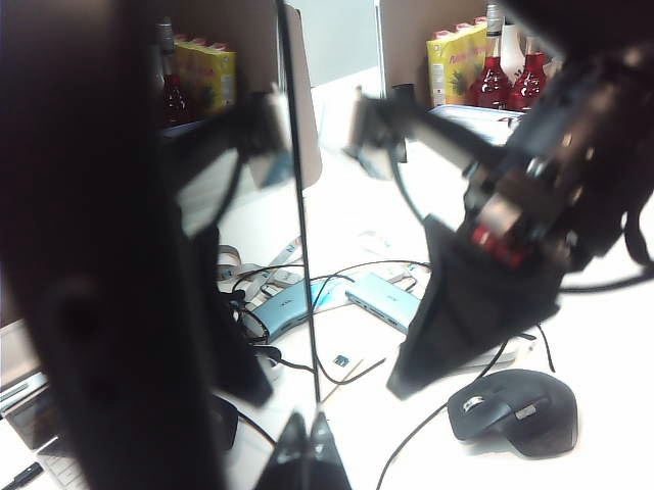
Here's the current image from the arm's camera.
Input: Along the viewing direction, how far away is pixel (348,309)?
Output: about 24.4 in
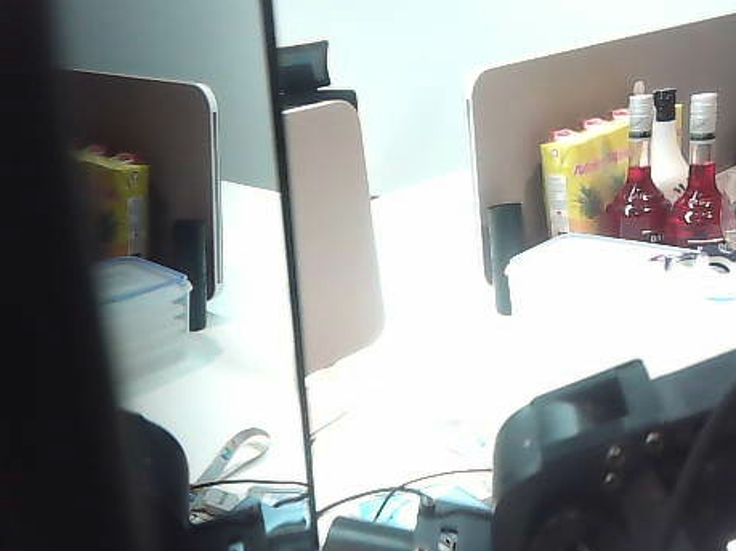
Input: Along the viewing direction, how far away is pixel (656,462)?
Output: about 8.7 in
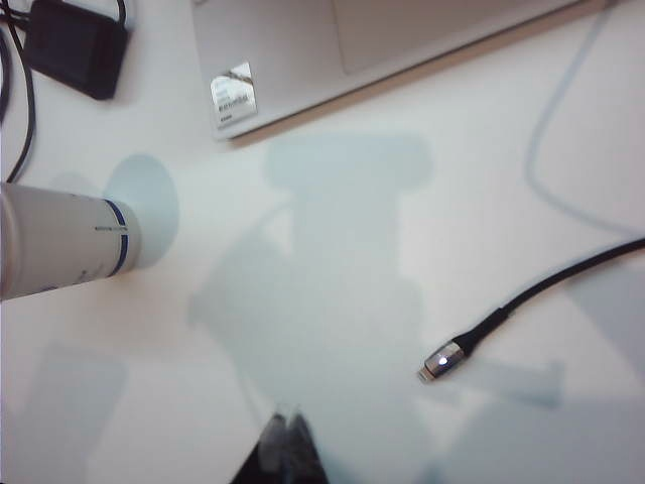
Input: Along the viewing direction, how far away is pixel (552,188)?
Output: about 7.4 in
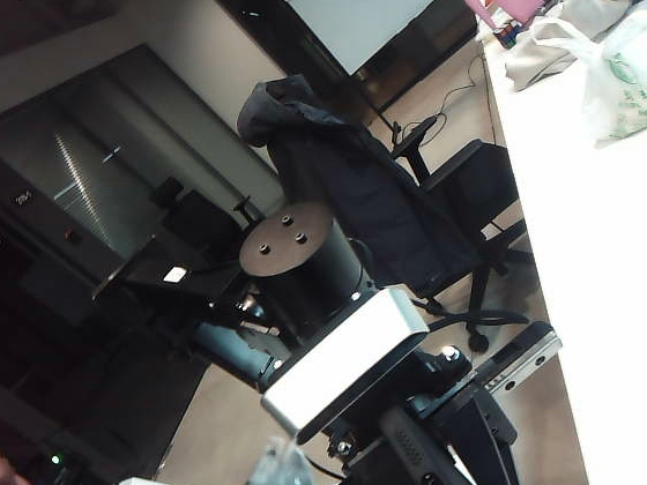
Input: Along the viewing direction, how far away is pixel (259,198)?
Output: about 218.2 in
